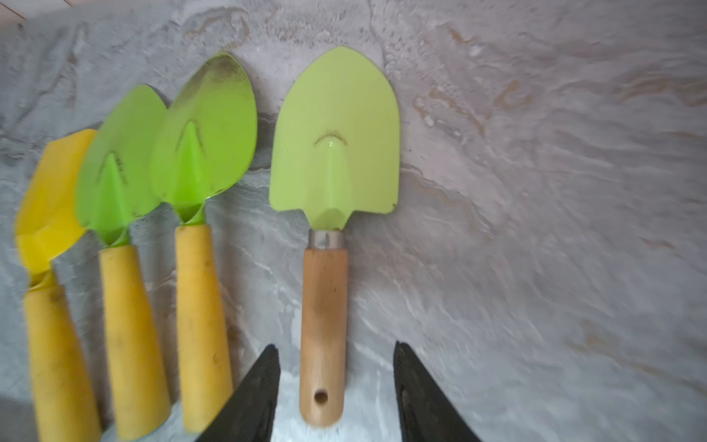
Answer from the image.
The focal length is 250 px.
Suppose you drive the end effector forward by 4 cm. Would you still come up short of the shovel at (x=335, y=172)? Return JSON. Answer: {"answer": true}
